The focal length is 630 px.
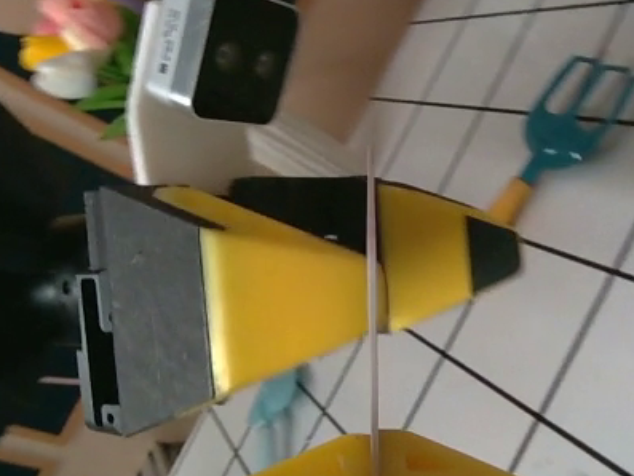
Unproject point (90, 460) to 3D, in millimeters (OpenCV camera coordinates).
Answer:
(-272, 269, 779)

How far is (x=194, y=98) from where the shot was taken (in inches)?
7.75

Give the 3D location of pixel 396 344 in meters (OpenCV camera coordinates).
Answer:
(0.066, 0.086, 0.511)

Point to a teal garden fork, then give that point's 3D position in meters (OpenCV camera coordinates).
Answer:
(578,115), at (0.190, -0.088, 0.443)

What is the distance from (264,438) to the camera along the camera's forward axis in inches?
23.96

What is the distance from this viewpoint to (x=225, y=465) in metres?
0.647

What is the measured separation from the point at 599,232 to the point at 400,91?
33.9 cm

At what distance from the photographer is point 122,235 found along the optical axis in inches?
5.82

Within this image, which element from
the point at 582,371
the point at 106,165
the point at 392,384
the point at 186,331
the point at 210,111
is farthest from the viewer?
the point at 106,165

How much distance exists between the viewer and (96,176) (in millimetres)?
698

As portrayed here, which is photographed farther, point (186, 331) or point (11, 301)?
point (11, 301)

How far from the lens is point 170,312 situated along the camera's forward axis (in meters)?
0.141

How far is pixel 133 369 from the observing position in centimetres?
14.9

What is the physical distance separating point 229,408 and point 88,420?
1.781 feet

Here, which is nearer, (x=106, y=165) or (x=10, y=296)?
(x=10, y=296)

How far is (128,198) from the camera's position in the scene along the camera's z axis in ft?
0.478

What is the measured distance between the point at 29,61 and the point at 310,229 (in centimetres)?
39.2

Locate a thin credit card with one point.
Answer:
(374, 325)

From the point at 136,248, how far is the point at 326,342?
4.8 cm
